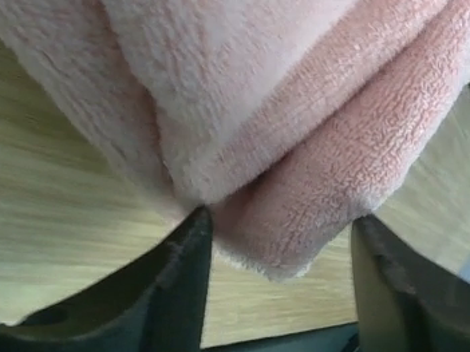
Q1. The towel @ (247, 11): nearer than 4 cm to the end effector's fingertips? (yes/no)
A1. No

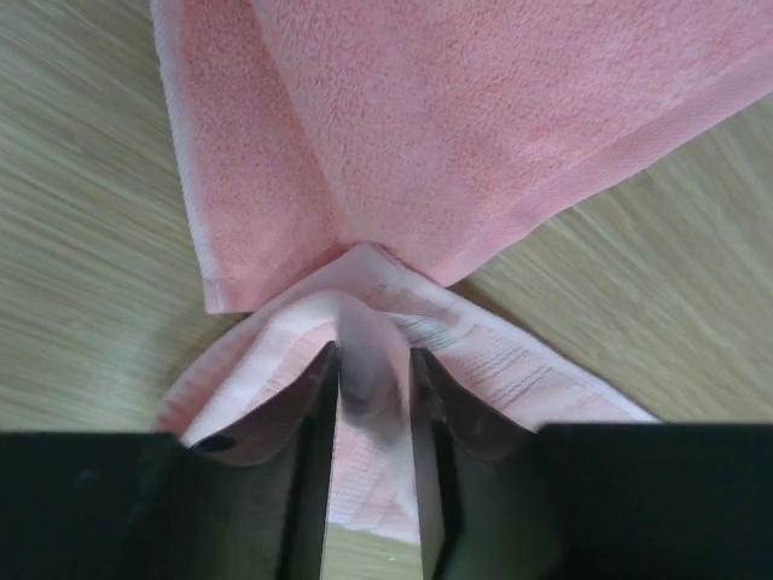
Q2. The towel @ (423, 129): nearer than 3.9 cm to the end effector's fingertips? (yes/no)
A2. No

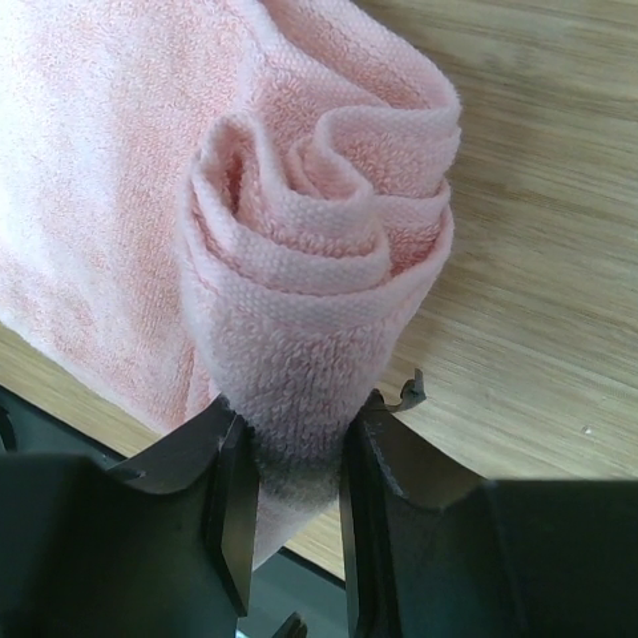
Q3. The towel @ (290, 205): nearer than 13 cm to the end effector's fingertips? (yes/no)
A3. Yes

